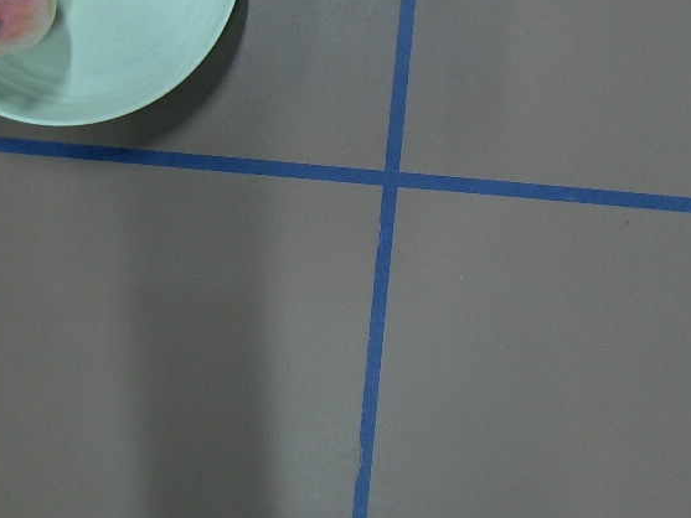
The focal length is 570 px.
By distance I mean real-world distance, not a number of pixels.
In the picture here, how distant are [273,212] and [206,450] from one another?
17.8 centimetres

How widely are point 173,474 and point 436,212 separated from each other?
26.7 centimetres

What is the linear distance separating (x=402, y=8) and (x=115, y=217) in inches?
9.75

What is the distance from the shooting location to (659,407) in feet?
1.38

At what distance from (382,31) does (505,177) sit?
0.13 meters

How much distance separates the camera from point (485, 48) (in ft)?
1.31

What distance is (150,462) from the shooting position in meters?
0.41

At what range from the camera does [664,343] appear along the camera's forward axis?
1.372 feet

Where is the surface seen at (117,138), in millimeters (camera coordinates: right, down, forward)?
(-158, -84, 395)

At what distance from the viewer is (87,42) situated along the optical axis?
1.259ft

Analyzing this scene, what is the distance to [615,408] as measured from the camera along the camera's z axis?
1.380ft

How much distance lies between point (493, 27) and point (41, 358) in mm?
394

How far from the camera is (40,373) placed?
40.6 centimetres

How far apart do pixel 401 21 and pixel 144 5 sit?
0.18 meters

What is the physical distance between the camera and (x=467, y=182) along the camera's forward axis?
405 mm

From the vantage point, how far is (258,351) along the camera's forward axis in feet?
1.34

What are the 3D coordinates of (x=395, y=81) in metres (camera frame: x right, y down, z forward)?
(0.035, -0.124, 0.398)

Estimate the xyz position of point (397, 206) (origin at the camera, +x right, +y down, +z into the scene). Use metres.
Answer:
(0.037, -0.037, 0.405)
